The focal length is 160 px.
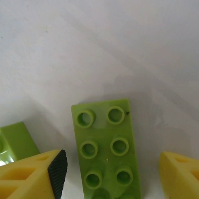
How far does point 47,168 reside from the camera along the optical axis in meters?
0.07

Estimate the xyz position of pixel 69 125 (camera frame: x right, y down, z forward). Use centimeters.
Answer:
(-1.7, 1.5, 9.7)

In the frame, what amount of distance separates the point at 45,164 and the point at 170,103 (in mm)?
70

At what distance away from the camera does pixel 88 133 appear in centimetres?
8.8

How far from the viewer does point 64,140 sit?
0.323 ft

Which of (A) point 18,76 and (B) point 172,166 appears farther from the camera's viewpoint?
(A) point 18,76

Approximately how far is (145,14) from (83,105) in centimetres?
6.0

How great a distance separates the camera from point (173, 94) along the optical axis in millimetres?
87

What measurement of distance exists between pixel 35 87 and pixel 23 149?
36 mm

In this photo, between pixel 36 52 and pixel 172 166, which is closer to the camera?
pixel 172 166

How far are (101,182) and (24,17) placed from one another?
0.10 m

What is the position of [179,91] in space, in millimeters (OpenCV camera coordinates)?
(44, -5, 86)

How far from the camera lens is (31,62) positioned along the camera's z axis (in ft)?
0.33

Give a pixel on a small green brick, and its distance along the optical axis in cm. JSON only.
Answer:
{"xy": [2, 145], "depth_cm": 8.6}

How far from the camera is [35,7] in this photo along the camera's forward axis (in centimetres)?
9.8

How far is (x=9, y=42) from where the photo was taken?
10.2 cm

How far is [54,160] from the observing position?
79 mm

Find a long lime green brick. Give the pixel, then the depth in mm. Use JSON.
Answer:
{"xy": [104, 149], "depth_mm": 86}
